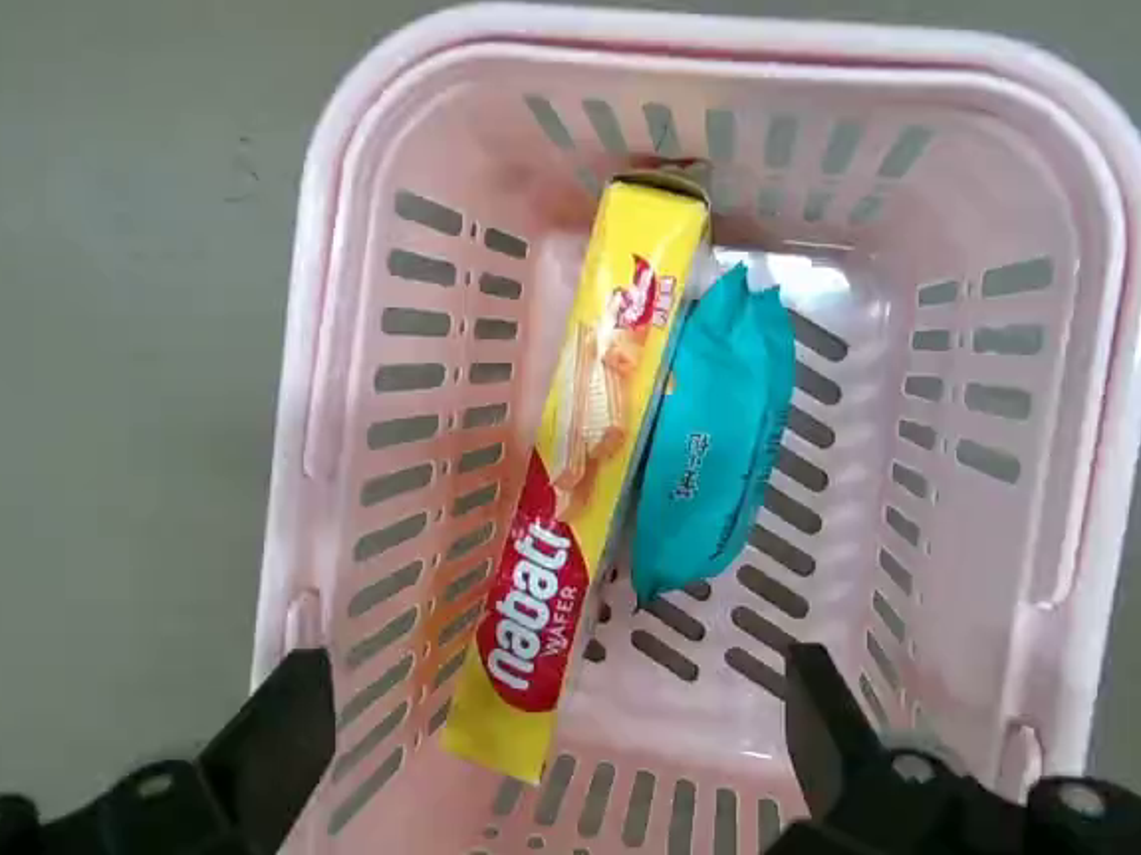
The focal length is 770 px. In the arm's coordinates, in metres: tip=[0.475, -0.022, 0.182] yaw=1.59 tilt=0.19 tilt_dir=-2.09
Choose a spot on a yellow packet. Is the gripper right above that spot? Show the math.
Yellow packet: at (572, 481)
Going straight down, the gripper lands at: (644, 522)
Gap right in the picture ≈ -0.017 m
Gap up in the picture ≈ 0.022 m
Picture right, in the arm's axes = (cos(yaw), sin(yaw)) = (cos(1.59), sin(1.59)) = (-0.019, 1.000)
Picture up, in the arm's axes = (-sin(yaw), cos(yaw)) = (-1.000, -0.019)
Move = gap right × picture right + gap up × picture up = -0.017 × (-0.019, 1.000) + 0.022 × (-1.000, -0.019) = (-0.022, -0.017) m
Target = tip + move = (0.475, -0.022) + (-0.022, -0.017) = (0.453, -0.039) m
Distance to move = √((-0.022)² + (-0.017)²) = 0.028 m
Lined up (within 0.02 m)? 0.028 ≥ 0.02, so no
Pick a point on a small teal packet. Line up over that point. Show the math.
Small teal packet: at (709, 429)
Going straight down, the gripper lands at: (644, 522)
Gap right in the picture ≈ 0.024 m
Gap up in the picture ≈ 0.035 m
Picture right, in the arm's axes = (cos(yaw), sin(yaw)) = (cos(1.59), sin(1.59)) = (-0.019, 1.000)
Picture up, in the arm's axes = (-sin(yaw), cos(yaw)) = (-1.000, -0.019)
Move = gap right × picture right + gap up × picture up = 0.024 × (-0.019, 1.000) + 0.035 × (-1.000, -0.019) = (-0.035, 0.023) m
Target = tip + move = (0.475, -0.022) + (-0.035, 0.023) = (0.440, 0.001) m
Distance to move = √((-0.035)² + 0.023²) = 0.042 m
Lined up to begin with (within 0.02 m)? 0.042 ≥ 0.02, so no
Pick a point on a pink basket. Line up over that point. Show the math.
Pink basket: at (368, 360)
Going straight down, the gripper lands at: (644, 522)
Gap right in the picture ≈ -0.065 m
Gap up in the picture ≈ 0.060 m
Picture right, in the arm's axes = (cos(yaw), sin(yaw)) = (cos(1.59), sin(1.59)) = (-0.019, 1.000)
Picture up, in the arm's axes = (-sin(yaw), cos(yaw)) = (-1.000, -0.019)
Move = gap right × picture right + gap up × picture up = -0.065 × (-0.019, 1.000) + 0.060 × (-1.000, -0.019) = (-0.059, -0.066) m
Target = tip + move = (0.475, -0.022) + (-0.059, -0.066) = (0.416, -0.088) m
Distance to move = √((-0.059)² + (-0.066)²) = 0.089 m
Lined up to begin with (within 0.02 m)? 0.089 ≥ 0.02, so no
